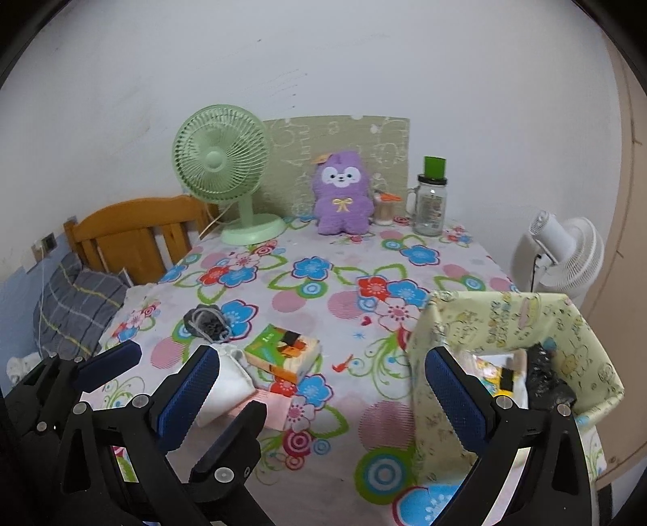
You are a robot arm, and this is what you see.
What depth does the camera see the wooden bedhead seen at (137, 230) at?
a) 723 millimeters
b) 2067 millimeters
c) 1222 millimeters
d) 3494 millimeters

a

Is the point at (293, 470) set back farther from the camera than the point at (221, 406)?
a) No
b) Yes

a

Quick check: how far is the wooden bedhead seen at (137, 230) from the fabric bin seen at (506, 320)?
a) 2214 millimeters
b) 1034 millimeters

b

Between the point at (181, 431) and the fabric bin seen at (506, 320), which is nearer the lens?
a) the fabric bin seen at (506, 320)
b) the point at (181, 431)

b

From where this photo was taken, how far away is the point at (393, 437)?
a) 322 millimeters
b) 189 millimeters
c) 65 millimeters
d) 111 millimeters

b

